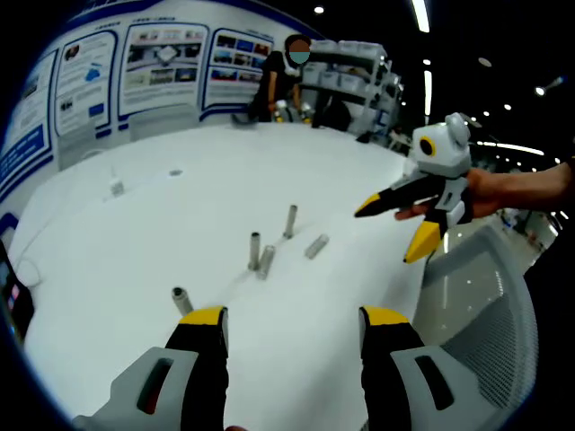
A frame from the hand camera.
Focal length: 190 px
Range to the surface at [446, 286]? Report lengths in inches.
It's roughly 9.4 in from the lens.
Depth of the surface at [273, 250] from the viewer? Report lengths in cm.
Maybe 26.7 cm.
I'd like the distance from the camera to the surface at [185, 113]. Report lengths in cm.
Roughly 83.1 cm.
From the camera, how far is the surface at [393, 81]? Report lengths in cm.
Approximately 226.5 cm.
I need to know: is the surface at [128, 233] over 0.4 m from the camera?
no
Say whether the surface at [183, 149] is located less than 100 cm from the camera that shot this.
yes
